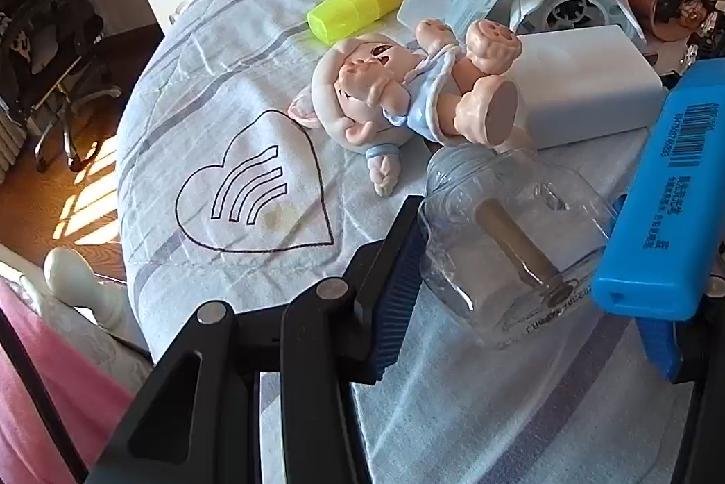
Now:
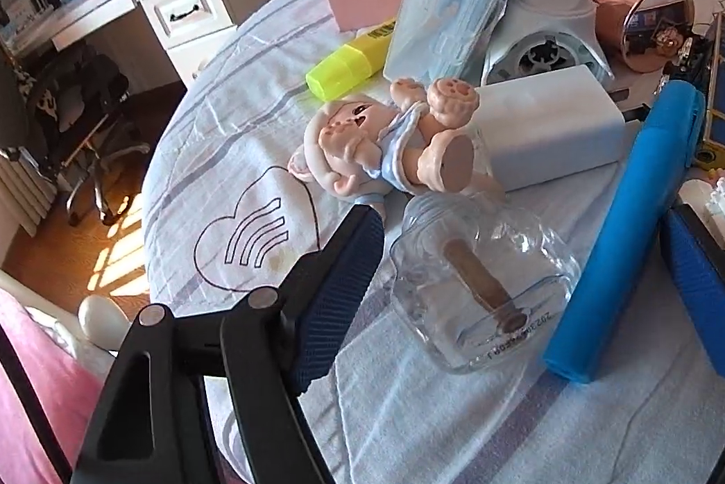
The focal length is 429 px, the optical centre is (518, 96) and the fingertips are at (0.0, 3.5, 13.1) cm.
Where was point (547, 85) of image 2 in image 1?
[581, 42]
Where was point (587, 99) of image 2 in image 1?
[623, 60]
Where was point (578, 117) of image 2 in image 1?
[615, 77]
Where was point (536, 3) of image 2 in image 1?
out of view
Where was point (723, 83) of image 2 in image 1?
out of view
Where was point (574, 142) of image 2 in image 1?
[611, 102]
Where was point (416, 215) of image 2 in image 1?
[446, 170]
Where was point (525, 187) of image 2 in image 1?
[552, 147]
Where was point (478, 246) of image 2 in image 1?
[511, 207]
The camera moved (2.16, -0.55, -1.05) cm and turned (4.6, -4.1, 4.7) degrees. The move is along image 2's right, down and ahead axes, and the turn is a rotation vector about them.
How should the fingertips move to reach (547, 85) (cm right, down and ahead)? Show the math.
Match in image 1: (581, 42)
Lens distortion: small
With the camera's turn undone = (581, 42) rotated by (-4.6, 4.1, -4.7) degrees = (609, 70)
Parallax in x = 609 - 547 = 62 px
Pixels from centre = 609 - 518 = 91 px
Depth = (focal length · move right - pixels from centre · move ahead) / parallax = (429 · 2.16 - 91 · (-1.05)) / 62 = (926.64 - (-95.55)) / 62 = 1022.19 / 62 = 16.5 cm
Right of the camera = (x - centre x) · depth / focal length = (547 - 518) · 16.5 / 429 = 1.1 cm
Down from the camera = (y - centre y) · depth / focal length = (85 - 96) · 16.5 / 429 = -0.4 cm
From the fingertips = (right, down, depth) - fingertips = (1.1, -0.4, 16.5) - (0.0, 3.5, 13.1) = (1.1, -3.9, 3.4) cm
Between the fingers? no
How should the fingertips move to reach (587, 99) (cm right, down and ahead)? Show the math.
Match in image 1: (623, 60)
Lens distortion: small
With the camera's turn undone = (623, 60) rotated by (-4.6, 4.1, -4.7) degrees = (654, 84)
Parallax in x = 654 - 587 = 67 px
Pixels from centre = 654 - 518 = 136 px
Depth = (focal length · move right - pixels from centre · move ahead) / parallax = (429 · 2.16 - 136 · (-1.05)) / 67 = (926.64 - (-142.8)) / 67 = 1069.44 / 67 = 16.0 cm
Right of the camera = (x - centre x) · depth / focal length = (587 - 518) · 16.0 / 429 = 2.6 cm
Down from the camera = (y - centre y) · depth / focal length = (99 - 96) · 16.0 / 429 = 0.1 cm
From the fingertips = (right, down, depth) - fingertips = (2.6, 0.1, 16.0) - (0.0, 3.5, 13.1) = (2.6, -3.4, 2.9) cm
Between the fingers? no
